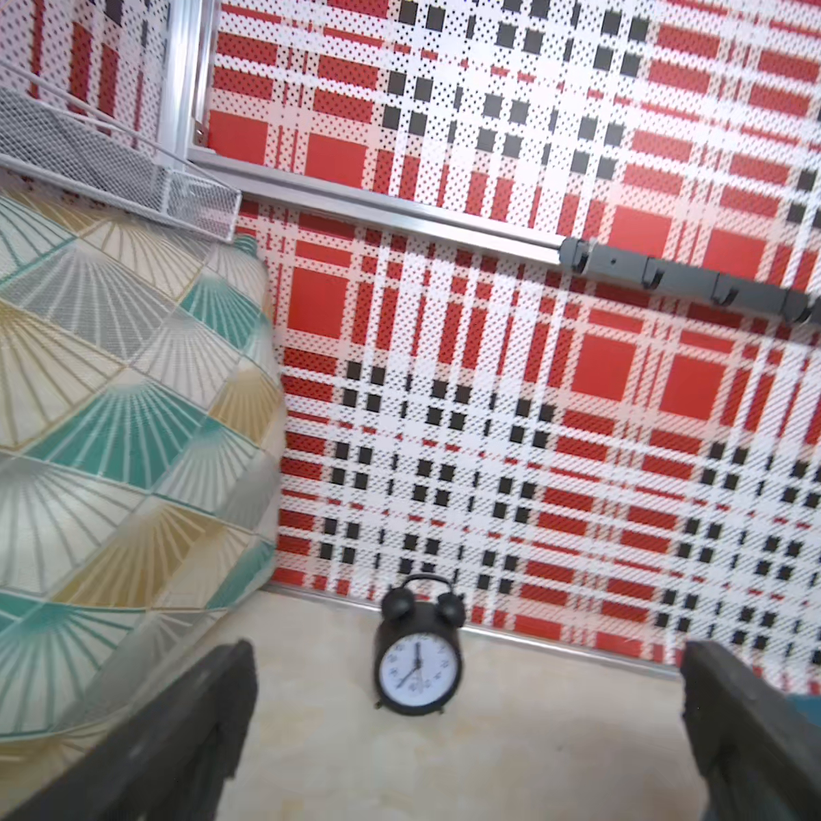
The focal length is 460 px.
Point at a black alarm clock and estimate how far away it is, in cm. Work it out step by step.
Location: (418, 665)
Endpoints: (374, 642), (460, 646)
Size in the image = √((460 - 374)² + (646 - 642)²) = 86 px
True size ≈ 8.1 cm
Depth = focal length · true size / size in the image = 460 · 8.1 / 86 = 43.3 cm
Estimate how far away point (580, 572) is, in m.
0.636
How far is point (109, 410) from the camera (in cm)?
29.0
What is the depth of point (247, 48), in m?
0.522
